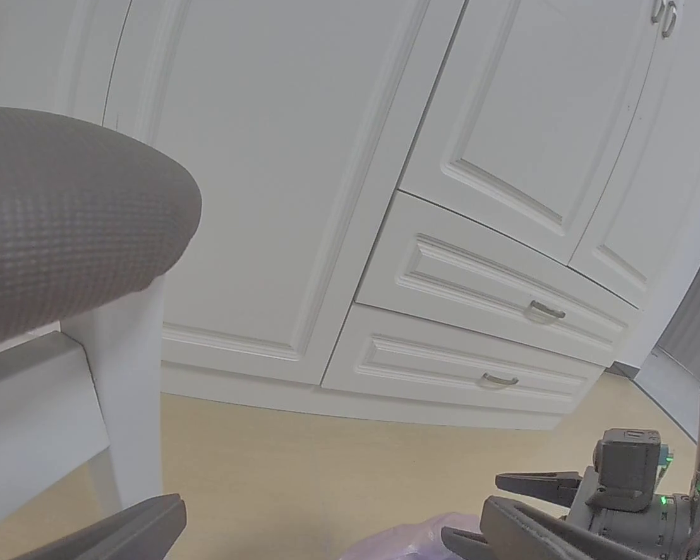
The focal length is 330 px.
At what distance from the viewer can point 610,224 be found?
582mm

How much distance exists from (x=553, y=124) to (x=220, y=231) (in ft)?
1.786

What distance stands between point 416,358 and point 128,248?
59.5 cm

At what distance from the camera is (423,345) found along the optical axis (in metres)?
0.592

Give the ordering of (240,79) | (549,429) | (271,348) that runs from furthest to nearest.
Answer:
(549,429)
(271,348)
(240,79)

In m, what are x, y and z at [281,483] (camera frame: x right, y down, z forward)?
(-0.107, 0.317, 0.443)

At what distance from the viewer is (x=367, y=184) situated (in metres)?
0.454

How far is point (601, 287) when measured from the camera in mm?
639

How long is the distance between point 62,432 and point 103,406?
15mm

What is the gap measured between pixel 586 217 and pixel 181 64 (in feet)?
2.297

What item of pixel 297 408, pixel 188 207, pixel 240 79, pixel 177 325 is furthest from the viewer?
pixel 297 408

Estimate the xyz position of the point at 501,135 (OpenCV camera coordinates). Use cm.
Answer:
(22.8, -22.4, 46.6)

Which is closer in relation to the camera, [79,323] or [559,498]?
[79,323]

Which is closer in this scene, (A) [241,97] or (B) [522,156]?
(A) [241,97]

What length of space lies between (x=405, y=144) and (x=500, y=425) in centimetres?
72.7

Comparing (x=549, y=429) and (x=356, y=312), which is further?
(x=549, y=429)

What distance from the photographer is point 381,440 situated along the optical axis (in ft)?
2.001

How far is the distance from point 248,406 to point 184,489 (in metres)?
0.216

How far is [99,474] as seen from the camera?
0.304 feet

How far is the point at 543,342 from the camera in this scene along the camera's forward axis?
2.143 ft

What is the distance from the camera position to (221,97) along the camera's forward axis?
0.369 metres

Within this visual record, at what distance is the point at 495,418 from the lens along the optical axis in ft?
2.468

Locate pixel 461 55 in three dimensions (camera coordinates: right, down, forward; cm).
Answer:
(15.4, -31.5, 40.7)
